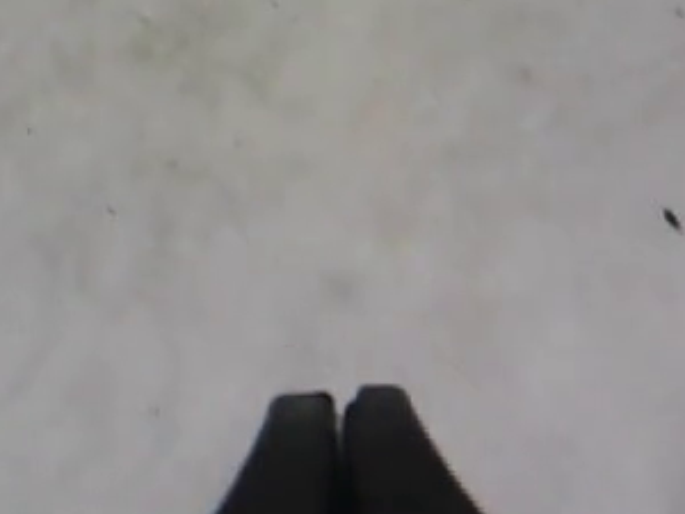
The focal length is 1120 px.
Query: Depth reading at point x=469, y=469? Tell me briefly.
Result: Around 7.8 inches.
Query: Figure out the depth difference between point x=220, y=17 and the closer point x=663, y=3
Answer in a sentence.
Result: It's 1.9 inches farther away.
Query: Please tell me the depth of point x=279, y=448 as seen from the camera. Tell me briefly.
Result: Looks like 4.2 inches.
Query: What's the straight distance from point x=583, y=272 over to point x=227, y=480? Tell me briefly.
Result: Straight line: 3.0 inches.
Query: What is the depth separation between point x=227, y=480 and point x=17, y=133, the farther of the two? Tell me briefly.
Result: About 2.6 inches further away.
